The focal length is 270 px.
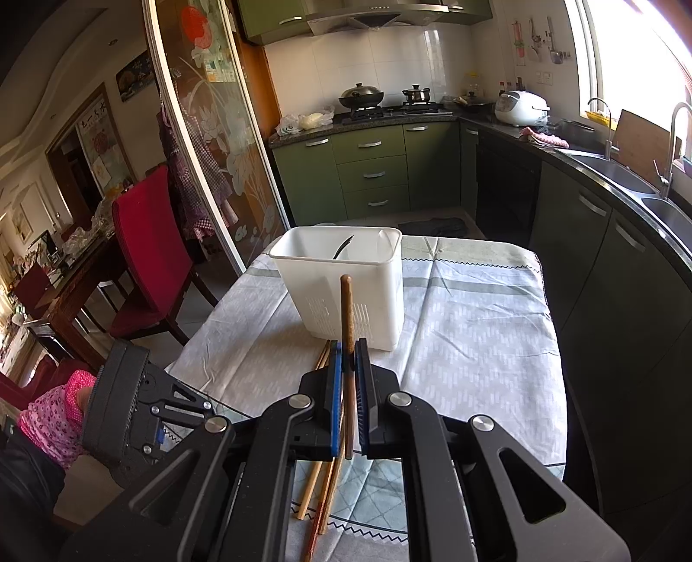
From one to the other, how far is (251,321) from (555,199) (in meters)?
1.049

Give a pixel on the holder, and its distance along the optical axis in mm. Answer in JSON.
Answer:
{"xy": [378, 292], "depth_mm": 268}

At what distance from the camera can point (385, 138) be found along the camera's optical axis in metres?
1.505

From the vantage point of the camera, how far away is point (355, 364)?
108 mm

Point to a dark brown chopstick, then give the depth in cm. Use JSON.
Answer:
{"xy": [347, 311], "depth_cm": 13.2}

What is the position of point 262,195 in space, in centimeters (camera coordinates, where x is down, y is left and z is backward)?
(-52.9, 47.8, -145.9)

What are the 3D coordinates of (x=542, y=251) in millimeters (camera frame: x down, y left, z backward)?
(-143, -833, -888)

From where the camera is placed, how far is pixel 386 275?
252 mm

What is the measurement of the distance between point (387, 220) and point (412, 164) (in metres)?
0.472

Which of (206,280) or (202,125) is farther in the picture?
(206,280)

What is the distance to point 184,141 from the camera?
2.288 ft

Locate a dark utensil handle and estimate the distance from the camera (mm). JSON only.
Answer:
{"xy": [344, 245], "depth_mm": 307}

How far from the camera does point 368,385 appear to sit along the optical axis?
8.5 cm

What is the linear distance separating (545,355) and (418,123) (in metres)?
1.621

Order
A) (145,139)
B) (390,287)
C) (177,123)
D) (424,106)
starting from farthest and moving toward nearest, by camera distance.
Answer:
(145,139) > (424,106) > (177,123) > (390,287)

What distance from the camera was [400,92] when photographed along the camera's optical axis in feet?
5.510

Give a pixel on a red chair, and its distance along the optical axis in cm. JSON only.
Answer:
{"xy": [147, 241], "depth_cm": 86.5}

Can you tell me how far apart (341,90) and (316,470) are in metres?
2.258

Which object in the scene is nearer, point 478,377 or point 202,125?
point 478,377

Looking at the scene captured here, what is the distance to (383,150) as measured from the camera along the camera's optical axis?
1558 mm

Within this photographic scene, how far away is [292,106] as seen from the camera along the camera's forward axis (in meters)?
1.768
